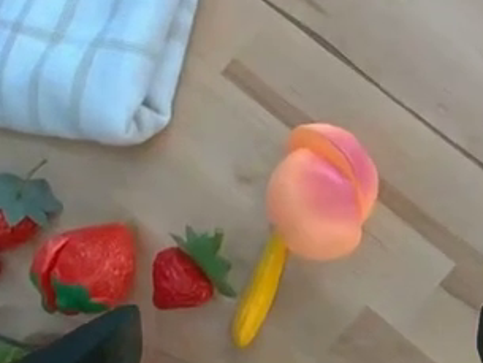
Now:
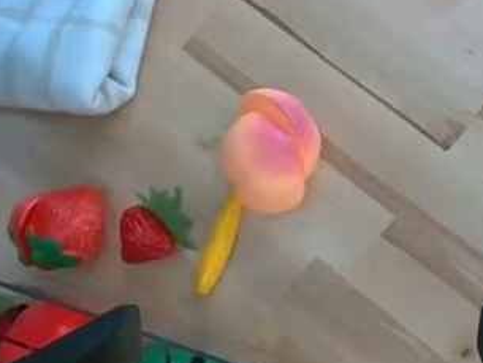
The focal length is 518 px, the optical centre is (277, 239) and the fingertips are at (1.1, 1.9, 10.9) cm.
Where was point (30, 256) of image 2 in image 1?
[55, 302]
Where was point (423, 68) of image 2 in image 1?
out of view
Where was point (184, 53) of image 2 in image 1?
[223, 77]
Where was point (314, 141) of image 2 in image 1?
[372, 184]
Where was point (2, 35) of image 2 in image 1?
[27, 58]
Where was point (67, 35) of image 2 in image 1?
[99, 60]
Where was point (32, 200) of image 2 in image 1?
[58, 241]
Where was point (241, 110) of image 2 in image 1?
[290, 146]
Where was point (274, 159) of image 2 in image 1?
[328, 203]
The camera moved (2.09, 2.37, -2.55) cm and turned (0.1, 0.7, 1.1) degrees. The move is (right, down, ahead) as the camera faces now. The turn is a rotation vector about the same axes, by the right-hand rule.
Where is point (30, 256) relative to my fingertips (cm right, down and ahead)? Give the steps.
Match in image 1: (55, 302)
Lens distortion: small
With the camera's turn undone = (55, 302) rotated by (-0.1, -0.7, -1.1) degrees = (49, 308)
Parallax in y = 308 - 256 = 52 px
Pixels from centre = 308 - 239 = 69 px
Depth = (focal length × move down - pixels from centre × move ahead) / parallax = (518 × 2.37 - 69 × (-2.55)) / 52 = (1227.66 - (-175.95)) / 52 = 1403.61 / 52 = 27.0 cm
Right of the camera = (x - centre x) × depth / focal length = (30 - 277) × 27.0 / 518 = -12.9 cm
Down from the camera = (y - centre y) × depth / focal length = (256 - 239) × 27.0 / 518 = 0.9 cm
Offset = (right, down, depth) - fingertips = (-12.9, 0.9, 27.0) - (1.1, 1.9, 10.9) = (-14.0, -1.0, 16.1) cm
Would closing now pinch that exact spot? no
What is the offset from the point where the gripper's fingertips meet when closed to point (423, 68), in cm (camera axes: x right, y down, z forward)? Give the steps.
Match in image 1: out of view, so can't triangulate
Estimated depth ≈ 28.2 cm
Right of the camera = (x - centre x) × depth / focal length = (423 - 277) × 28.2 / 518 = 7.9 cm
Down from the camera = (y - centre y) × depth / focal length = (68 - 239) × 28.2 / 518 = -9.3 cm
Offset = (right, down, depth) - fingertips = (7.9, -9.3, 28.2) - (1.1, 1.9, 10.9) = (6.8, -11.2, 17.3) cm
Would closing now pinch that exact spot? no
